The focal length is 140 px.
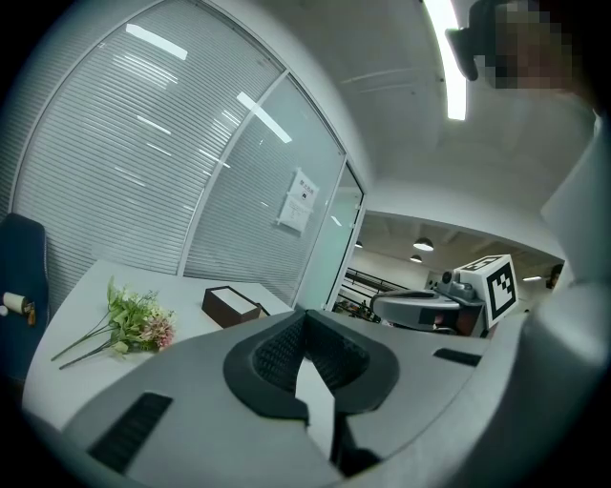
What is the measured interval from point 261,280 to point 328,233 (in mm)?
1016

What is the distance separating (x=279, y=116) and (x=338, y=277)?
213.7 cm

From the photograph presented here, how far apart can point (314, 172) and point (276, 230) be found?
2.175 feet

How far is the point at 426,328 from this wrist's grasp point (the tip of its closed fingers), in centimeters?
13.7

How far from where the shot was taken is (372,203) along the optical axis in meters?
2.312

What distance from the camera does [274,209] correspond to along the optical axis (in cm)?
104.3

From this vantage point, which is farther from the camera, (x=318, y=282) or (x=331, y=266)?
(x=331, y=266)

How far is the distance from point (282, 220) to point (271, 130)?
673 millimetres

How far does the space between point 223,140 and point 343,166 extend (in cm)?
134.2

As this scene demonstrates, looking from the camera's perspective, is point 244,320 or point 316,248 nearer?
point 244,320

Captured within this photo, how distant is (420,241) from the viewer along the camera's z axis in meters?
2.818

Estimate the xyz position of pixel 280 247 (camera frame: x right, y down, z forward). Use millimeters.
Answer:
(-196, 53, 1170)

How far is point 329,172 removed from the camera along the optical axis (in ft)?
4.714

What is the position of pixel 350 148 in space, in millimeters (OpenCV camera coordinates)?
(608, -1210, 1636)

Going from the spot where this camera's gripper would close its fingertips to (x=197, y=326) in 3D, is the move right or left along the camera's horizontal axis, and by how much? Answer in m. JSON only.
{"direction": "left", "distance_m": 0.370}

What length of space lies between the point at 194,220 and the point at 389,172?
2.946m

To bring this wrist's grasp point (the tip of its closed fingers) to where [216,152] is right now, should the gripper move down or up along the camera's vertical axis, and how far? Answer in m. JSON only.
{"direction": "up", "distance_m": 0.536}

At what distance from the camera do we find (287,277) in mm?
1317

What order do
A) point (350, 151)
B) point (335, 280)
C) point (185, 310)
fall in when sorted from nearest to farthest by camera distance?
point (185, 310) < point (350, 151) < point (335, 280)

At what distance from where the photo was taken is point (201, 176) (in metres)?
0.629

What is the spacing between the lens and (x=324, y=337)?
0.262ft

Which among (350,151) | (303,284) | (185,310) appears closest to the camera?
(185,310)

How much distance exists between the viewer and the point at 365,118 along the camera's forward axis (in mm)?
1713

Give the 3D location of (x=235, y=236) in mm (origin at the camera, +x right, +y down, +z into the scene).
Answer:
(-439, -26, 869)

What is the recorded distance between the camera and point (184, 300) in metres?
0.469

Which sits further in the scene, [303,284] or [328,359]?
[303,284]

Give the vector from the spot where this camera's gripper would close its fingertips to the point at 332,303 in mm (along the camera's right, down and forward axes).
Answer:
(454, 965, 2085)
